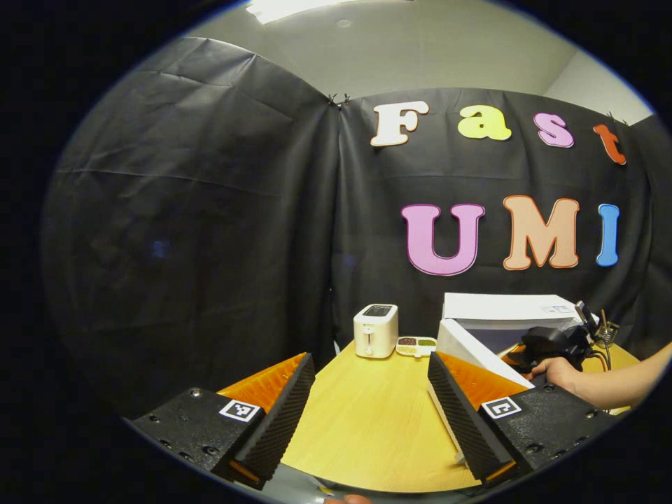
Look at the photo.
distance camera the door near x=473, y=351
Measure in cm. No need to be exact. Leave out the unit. 26
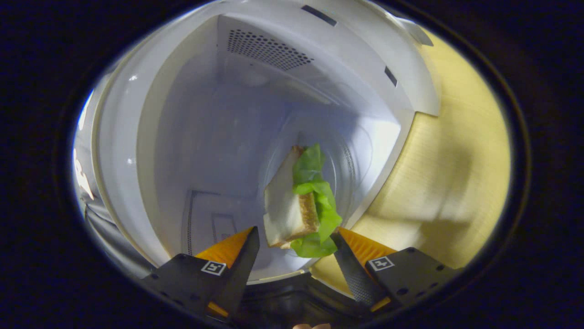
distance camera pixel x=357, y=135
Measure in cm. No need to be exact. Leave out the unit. 15
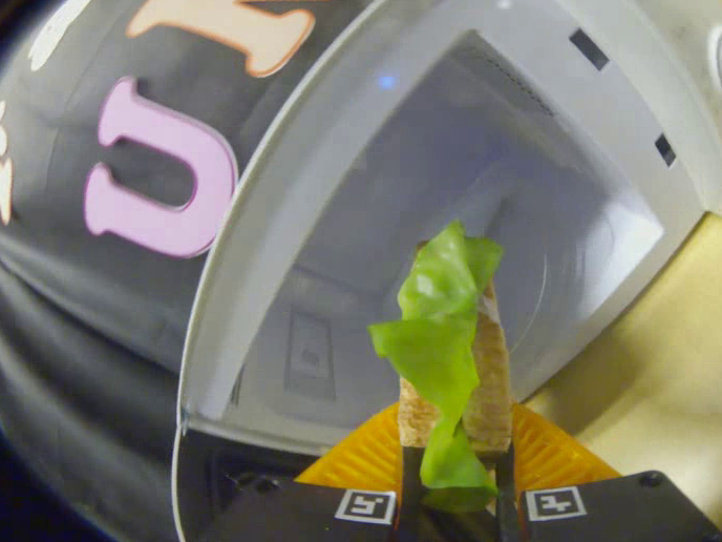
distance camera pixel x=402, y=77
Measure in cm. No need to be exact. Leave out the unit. 9
